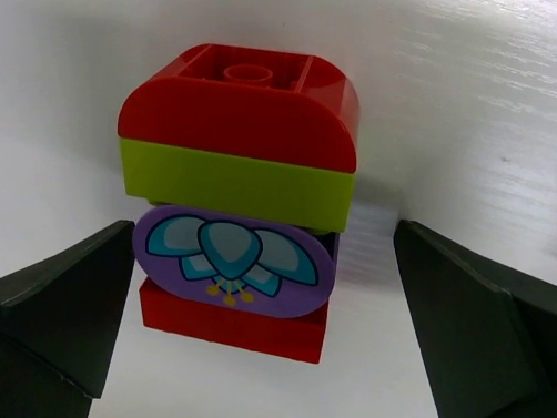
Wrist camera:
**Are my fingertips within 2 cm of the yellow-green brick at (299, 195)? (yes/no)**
No.

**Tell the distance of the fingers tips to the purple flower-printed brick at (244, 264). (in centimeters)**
2.1 cm.

